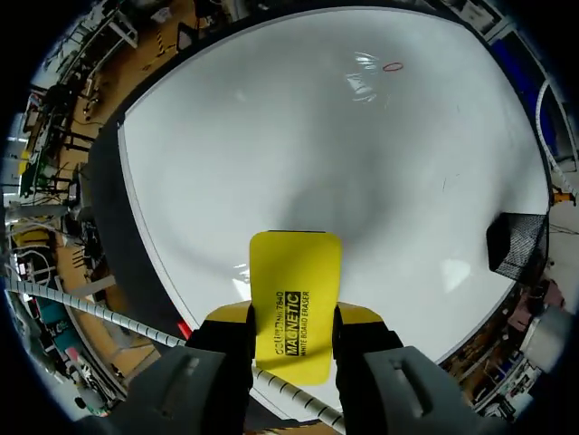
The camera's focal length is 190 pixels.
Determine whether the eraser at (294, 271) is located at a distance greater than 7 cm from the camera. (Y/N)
Y.
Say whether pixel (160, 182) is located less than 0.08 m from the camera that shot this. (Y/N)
N.
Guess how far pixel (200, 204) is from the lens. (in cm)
17.6 cm.
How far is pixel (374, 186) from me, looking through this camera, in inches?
6.6 in.
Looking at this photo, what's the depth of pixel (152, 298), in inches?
7.4 in.
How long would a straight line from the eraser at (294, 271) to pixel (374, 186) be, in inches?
4.8 in.
